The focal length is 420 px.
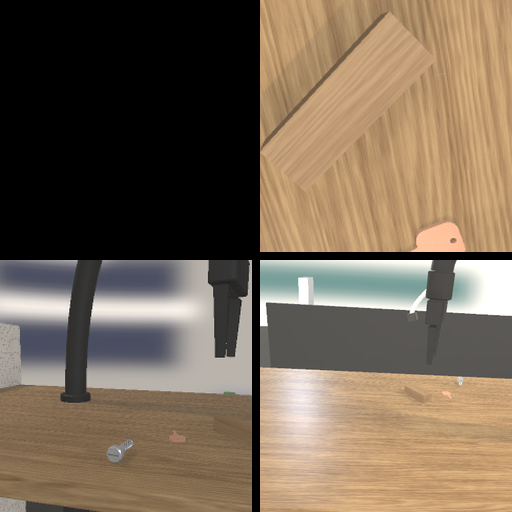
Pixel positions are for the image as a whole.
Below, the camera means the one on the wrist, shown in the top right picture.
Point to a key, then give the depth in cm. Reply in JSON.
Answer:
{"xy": [430, 247], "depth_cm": 27.7}

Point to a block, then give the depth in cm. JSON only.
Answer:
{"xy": [347, 101], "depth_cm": 22.5}

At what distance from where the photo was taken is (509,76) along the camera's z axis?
0.878 feet

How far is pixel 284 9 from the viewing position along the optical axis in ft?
0.773

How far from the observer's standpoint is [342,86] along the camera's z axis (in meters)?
0.223

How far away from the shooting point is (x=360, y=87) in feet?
0.737
